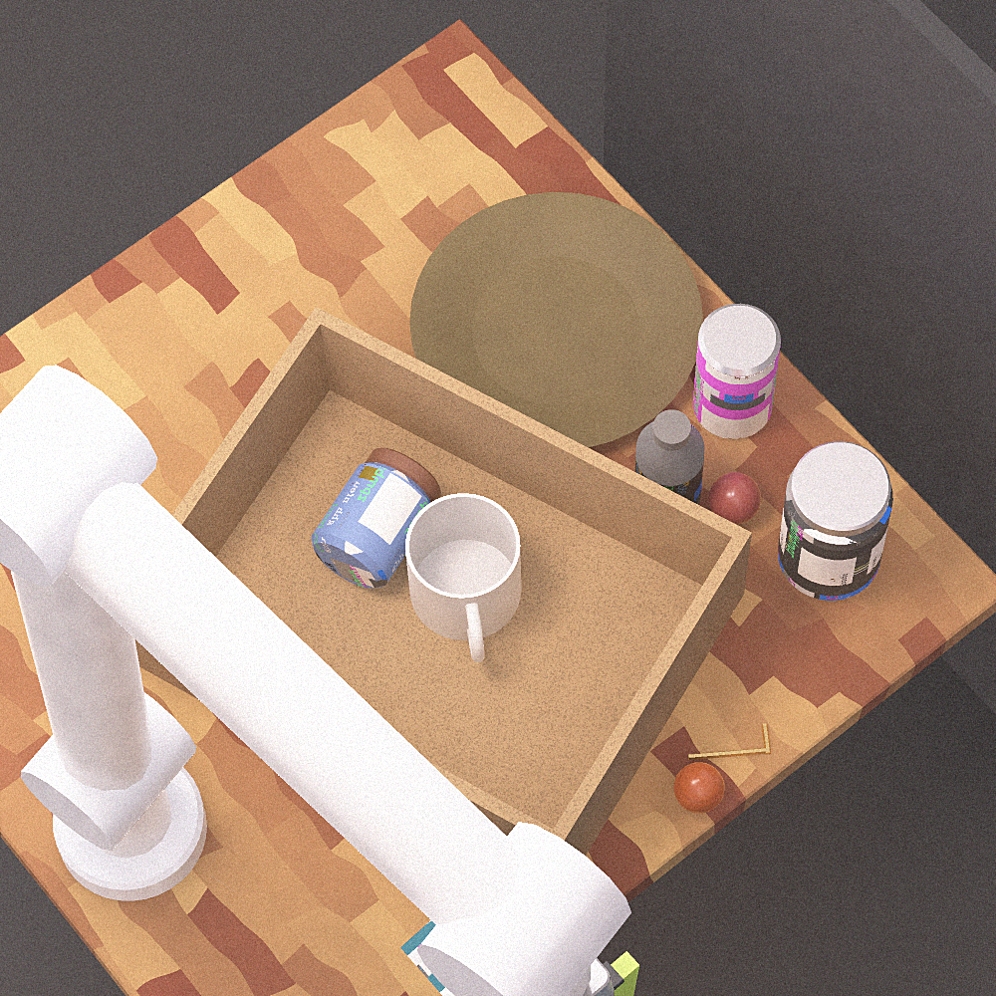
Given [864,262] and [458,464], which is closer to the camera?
[458,464]

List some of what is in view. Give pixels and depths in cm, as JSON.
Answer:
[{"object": "ball", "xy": [699, 788], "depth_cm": 257.3}, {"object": "can", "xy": [736, 371], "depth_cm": 263.5}]

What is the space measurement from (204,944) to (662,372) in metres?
0.610

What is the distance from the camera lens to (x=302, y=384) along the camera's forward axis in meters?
2.694

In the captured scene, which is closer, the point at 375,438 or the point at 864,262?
the point at 375,438

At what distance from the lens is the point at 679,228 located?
10.893ft

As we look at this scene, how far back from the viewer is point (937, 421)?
3080 millimetres

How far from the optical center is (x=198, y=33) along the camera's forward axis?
379.5 centimetres

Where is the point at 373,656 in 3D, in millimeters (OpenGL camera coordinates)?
(-101, -128, -2663)

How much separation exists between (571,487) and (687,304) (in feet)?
0.709

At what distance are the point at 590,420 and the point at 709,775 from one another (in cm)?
33.5

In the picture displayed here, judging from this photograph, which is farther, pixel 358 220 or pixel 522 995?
pixel 358 220

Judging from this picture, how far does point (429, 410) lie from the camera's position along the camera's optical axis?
8.820 feet

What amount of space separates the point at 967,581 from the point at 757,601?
6.76 inches

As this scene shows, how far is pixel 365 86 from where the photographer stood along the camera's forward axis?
2.897 metres

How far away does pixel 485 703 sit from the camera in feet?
8.675

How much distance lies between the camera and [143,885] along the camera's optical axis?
8.379 ft

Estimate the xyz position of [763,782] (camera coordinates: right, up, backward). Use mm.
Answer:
(210, -225, -2615)
